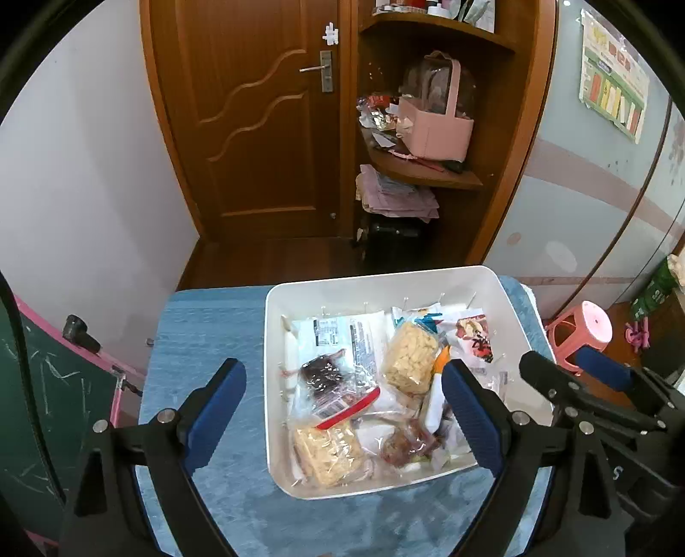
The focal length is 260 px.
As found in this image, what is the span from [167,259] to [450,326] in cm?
128.3

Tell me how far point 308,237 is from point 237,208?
1.447 ft

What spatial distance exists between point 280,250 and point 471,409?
1451mm

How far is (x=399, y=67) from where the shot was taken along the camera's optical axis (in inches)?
29.47

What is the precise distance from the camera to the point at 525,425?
0.061 meters

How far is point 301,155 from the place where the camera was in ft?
3.632

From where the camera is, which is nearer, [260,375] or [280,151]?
[260,375]

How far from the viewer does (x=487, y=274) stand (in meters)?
0.339

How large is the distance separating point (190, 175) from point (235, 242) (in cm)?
50.6

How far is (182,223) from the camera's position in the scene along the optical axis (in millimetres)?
1212

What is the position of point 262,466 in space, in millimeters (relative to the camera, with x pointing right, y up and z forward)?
(-95, -216, 258)

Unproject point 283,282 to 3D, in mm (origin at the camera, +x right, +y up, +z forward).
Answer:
(-289, 35, 1317)

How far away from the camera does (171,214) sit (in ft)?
3.603

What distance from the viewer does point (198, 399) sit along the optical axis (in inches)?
3.04

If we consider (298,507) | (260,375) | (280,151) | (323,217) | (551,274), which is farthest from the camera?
(323,217)

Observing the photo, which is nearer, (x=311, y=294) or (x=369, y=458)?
(x=369, y=458)

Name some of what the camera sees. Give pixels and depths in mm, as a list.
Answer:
- red-patterned packet (473, 336): 310 mm
- blue tablecloth (201, 325): 379 mm
- dark chocolate packet (321, 377): 275 mm
- white plastic bin (274, 342): 300 mm

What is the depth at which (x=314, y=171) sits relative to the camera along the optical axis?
1.180 meters
